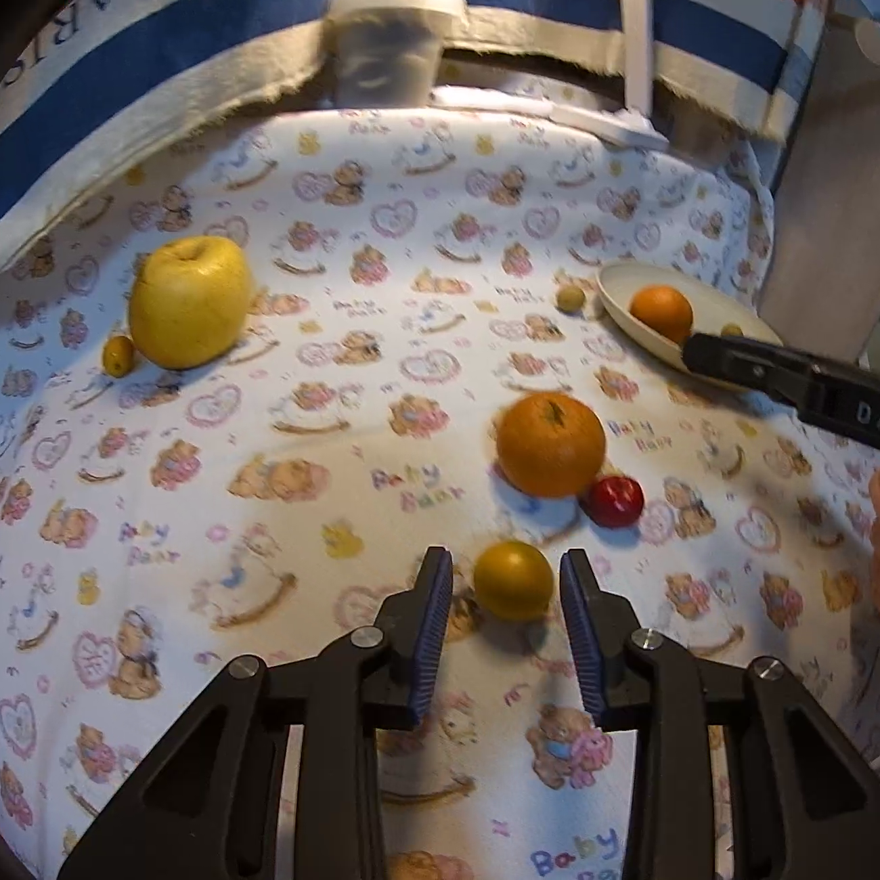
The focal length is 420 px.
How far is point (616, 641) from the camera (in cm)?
7.4
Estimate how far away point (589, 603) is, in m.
0.09
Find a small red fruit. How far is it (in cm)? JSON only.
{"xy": [614, 500], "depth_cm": 17.5}
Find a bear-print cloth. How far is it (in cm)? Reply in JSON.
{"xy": [340, 433], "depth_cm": 19.6}
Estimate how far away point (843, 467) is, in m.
0.27
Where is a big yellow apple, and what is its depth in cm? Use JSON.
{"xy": [191, 301], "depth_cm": 17.4}
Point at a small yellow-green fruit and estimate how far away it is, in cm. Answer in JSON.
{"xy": [514, 579], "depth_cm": 13.0}
